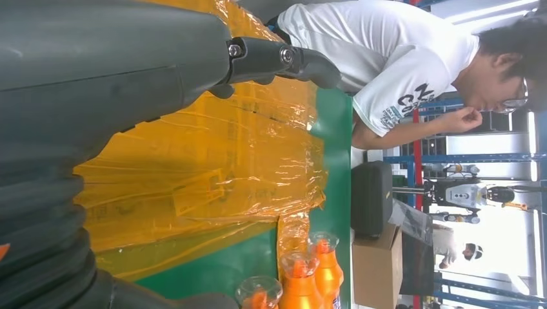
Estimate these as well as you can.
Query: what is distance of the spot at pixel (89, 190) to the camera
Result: The spot at pixel (89, 190) sits about 8.5in away.
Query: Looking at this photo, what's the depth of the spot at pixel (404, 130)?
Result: I'd say 34.2in.
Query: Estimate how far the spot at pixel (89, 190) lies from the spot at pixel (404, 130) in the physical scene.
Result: Around 34.0in.
